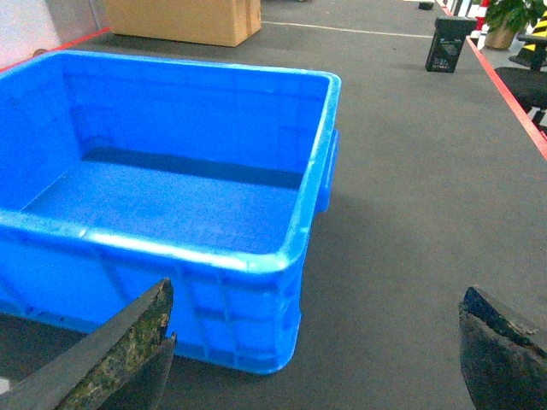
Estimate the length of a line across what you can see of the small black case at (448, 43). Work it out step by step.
Real size ≈ 8.6 cm
Opposite edges: (432, 40), (463, 47)
Size in the image = √((463 - 432)² + (47 - 40)²) = 32 px
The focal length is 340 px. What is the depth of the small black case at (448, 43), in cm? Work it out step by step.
Depth = focal length · real size / size in the image = 340 · 8.6 / 32 = 91.4 cm
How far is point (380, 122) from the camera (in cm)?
73.2
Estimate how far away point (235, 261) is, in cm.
21.0
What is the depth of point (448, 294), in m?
0.395
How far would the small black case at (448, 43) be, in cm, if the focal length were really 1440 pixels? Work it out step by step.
Depth = focal length · real size / size in the image = 1440 · 8.6 / 32 = 387.0 cm
